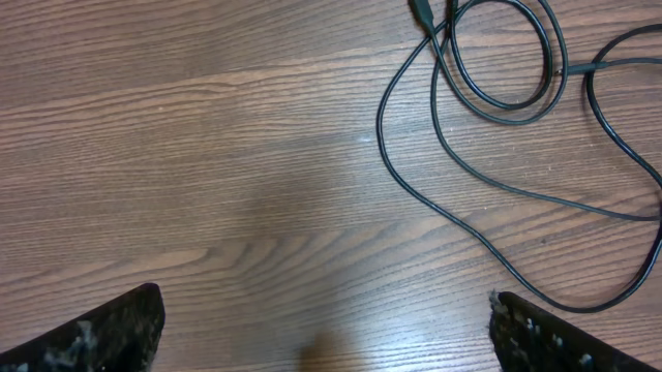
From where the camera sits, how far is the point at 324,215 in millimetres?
320

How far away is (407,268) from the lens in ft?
1.05

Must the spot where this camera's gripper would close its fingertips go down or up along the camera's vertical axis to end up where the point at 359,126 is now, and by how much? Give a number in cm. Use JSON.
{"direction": "up", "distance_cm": 8.9}

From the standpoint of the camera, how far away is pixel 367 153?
0.31 meters

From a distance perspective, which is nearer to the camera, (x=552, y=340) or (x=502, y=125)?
(x=552, y=340)

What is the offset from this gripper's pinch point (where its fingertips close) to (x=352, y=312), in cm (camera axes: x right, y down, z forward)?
(2.1, 8.9, 23.1)

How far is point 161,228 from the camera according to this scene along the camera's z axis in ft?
1.07

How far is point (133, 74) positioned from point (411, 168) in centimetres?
27.7

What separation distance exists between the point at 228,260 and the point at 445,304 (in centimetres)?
21.4

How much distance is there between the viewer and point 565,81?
11.73 inches

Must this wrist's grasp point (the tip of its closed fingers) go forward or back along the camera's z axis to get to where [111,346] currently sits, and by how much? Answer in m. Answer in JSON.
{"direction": "back", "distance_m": 0.022}

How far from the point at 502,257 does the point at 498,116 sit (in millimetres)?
132

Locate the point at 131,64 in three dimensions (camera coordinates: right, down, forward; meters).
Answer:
(-0.190, -0.116, 0.316)

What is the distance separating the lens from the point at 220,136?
31.8 centimetres

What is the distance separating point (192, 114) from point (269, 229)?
5.18 inches

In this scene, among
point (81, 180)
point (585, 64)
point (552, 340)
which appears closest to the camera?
point (552, 340)

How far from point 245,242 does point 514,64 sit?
30.0cm

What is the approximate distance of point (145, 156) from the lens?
12.67 inches

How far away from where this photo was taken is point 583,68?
29.9 centimetres

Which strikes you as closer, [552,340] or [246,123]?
[552,340]

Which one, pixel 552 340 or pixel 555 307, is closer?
pixel 552 340

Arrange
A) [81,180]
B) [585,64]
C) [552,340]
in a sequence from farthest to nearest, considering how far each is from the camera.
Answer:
[81,180], [585,64], [552,340]

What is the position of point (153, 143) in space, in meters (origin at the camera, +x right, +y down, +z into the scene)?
(-0.171, -0.042, 0.321)

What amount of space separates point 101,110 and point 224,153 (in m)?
0.13

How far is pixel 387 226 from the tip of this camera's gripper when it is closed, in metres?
0.23

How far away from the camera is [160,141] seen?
1.051ft

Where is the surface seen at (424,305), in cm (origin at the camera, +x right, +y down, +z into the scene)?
(8.9, 11.5, 32.3)
